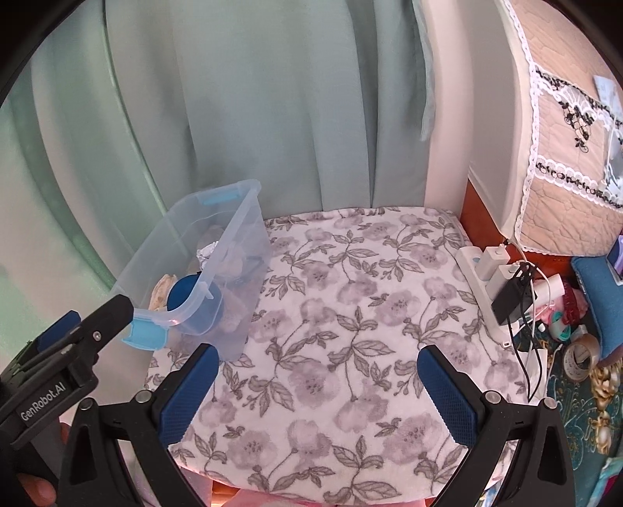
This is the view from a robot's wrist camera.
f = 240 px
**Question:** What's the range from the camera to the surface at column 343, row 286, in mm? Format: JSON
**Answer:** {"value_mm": 404}

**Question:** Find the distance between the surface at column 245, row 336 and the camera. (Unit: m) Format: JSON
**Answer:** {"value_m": 0.368}

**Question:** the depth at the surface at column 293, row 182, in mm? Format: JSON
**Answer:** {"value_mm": 491}

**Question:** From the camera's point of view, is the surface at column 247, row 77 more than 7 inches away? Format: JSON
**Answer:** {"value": true}

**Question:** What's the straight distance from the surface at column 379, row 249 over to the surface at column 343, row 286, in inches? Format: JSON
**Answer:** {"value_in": 4.3}

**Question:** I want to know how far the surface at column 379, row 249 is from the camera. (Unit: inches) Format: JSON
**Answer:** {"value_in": 17.5}

